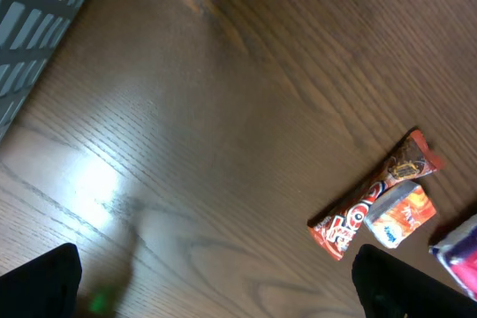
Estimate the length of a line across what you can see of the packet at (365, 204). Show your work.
True span ≈ 16.8 cm
Opposite edges: (321, 246), (427, 148)
Span in pixels = sqrt((427 - 321)^2 + (246 - 148)^2) = 144 px
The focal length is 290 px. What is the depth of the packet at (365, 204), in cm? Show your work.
Depth = focal length * true span / span in pixels = 290 * 16.8 / 144 = 33.8 cm
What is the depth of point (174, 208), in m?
0.333
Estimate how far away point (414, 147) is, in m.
0.328
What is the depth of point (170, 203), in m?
0.330
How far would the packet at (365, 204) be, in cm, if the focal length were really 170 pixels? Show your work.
Depth = focal length * true span / span in pixels = 170 * 16.8 / 144 = 19.8 cm
